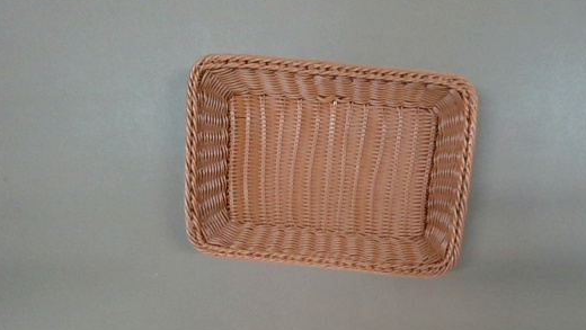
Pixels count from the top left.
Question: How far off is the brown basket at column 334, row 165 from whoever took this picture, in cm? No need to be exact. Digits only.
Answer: 59

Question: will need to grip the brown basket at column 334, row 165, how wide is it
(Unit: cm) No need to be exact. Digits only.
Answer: 24

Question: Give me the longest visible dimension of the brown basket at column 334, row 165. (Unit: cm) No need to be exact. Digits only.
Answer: 35

